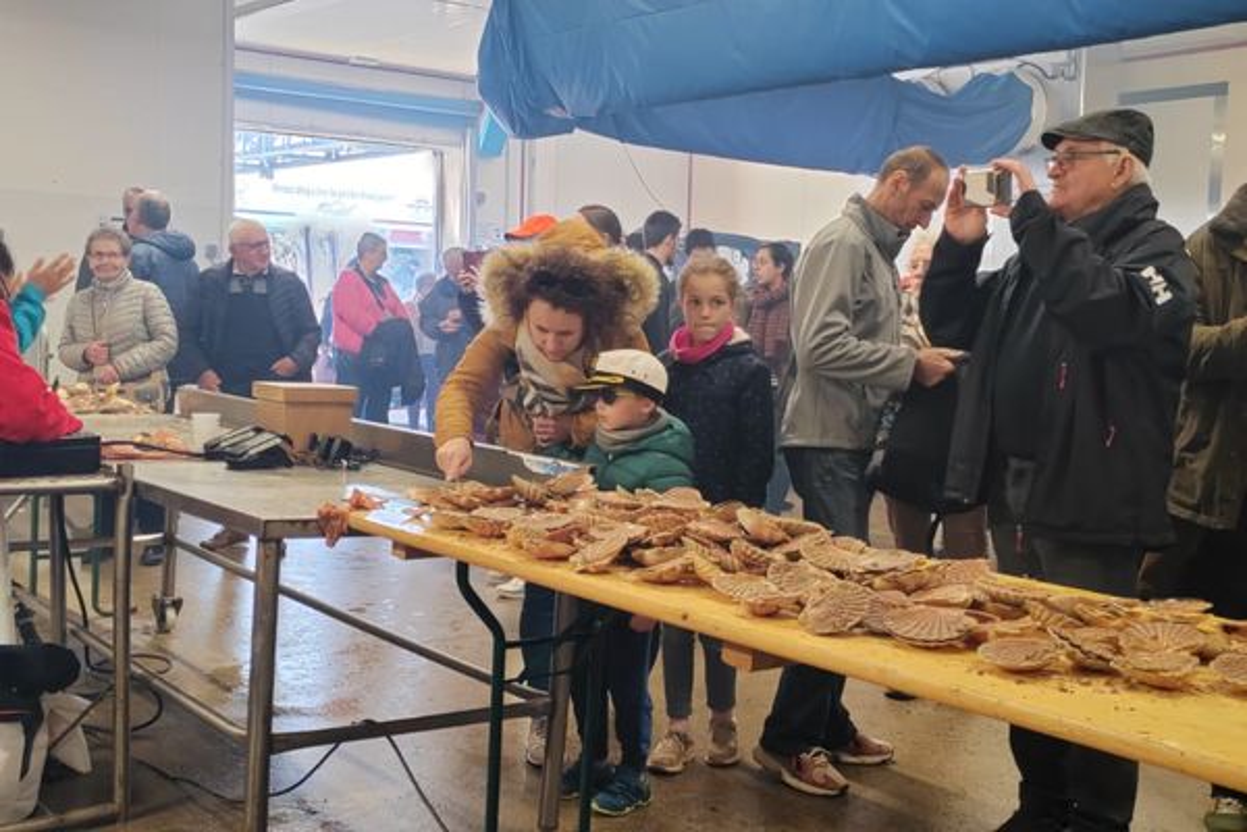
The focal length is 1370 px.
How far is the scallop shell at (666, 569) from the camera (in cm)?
184.5
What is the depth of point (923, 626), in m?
1.578
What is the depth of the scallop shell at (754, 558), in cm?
192.2
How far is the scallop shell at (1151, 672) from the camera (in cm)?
143.8
